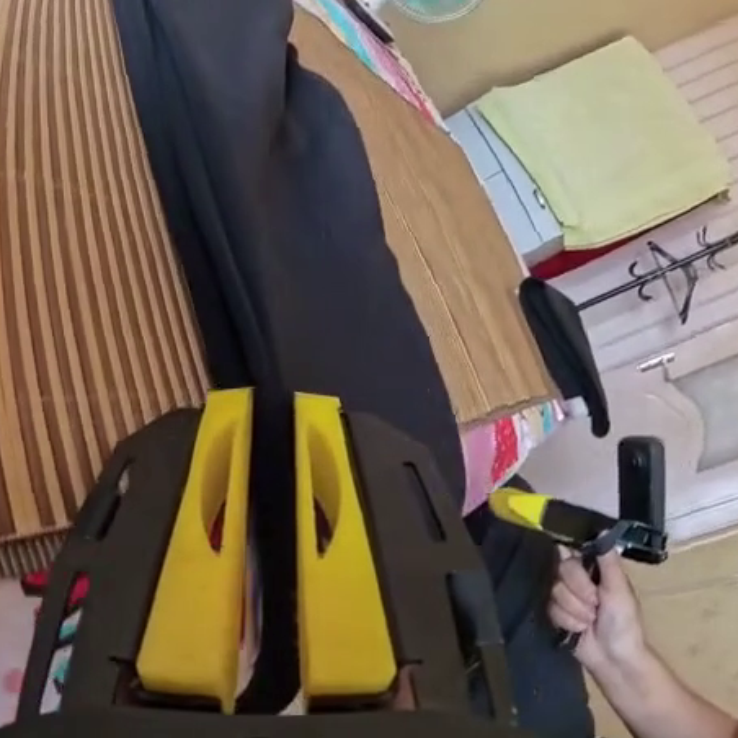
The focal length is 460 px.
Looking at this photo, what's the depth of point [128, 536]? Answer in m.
Point [128, 536] sits about 0.072 m away.

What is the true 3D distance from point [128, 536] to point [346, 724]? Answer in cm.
About 5.0 cm.

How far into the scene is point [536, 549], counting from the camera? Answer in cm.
Close to 46.9 cm.

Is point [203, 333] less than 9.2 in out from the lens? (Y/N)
Y

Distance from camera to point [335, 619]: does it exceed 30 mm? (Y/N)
Y

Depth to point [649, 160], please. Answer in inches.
62.9 in or so.

